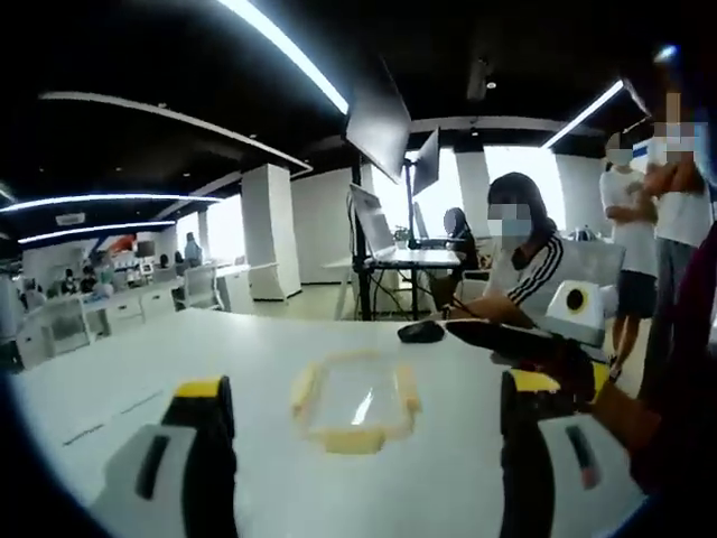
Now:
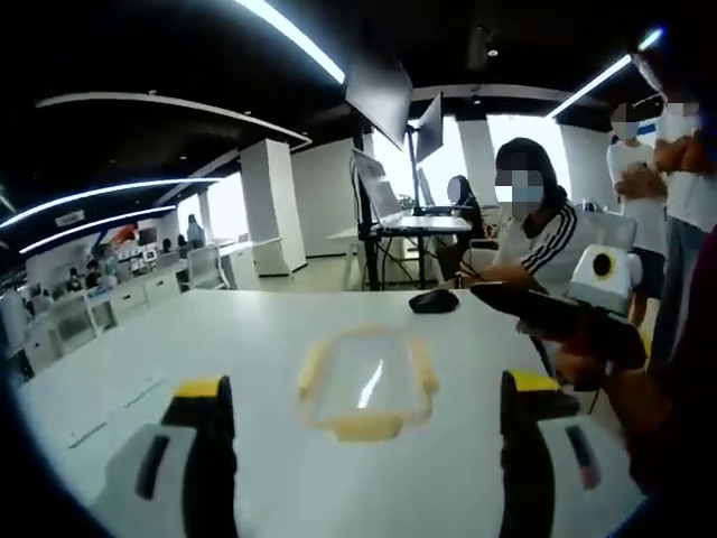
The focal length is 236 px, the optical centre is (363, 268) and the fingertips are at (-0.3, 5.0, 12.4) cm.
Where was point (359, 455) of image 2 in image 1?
[346, 465]
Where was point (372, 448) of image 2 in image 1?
[358, 460]
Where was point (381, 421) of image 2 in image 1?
[365, 436]
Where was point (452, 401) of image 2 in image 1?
[433, 420]
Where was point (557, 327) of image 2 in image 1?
[531, 357]
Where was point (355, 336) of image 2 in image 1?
[346, 361]
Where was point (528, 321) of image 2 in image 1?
[502, 352]
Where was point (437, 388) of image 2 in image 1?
[419, 408]
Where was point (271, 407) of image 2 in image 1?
[266, 420]
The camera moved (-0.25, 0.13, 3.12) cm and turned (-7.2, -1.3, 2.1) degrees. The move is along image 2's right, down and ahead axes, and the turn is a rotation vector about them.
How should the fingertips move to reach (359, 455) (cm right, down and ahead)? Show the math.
Same point in image 1: (346, 465)
Lens distortion: too large to triangulate
Estimated depth ≈ 16.5 cm
Right of the camera ≈ -0.4 cm
Down from the camera ≈ 17.0 cm
Offset = (right, down, depth) − fingertips = (-0.4, 17.0, 16.5) − (-0.3, 5.0, 12.4) = (-0.1, 12.0, 4.1) cm
Is that point where the fingertips would close? no
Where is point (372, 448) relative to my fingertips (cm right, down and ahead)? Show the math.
Same point in image 1: (358, 460)
Lens distortion: too large to triangulate
Estimated depth ≈ 17.2 cm
Right of the camera ≈ 0.9 cm
Down from the camera ≈ 16.8 cm
Offset = (right, down, depth) − fingertips = (0.9, 16.8, 17.2) − (-0.3, 5.0, 12.4) = (1.2, 11.8, 4.8) cm
Is that point where the fingertips would close? no
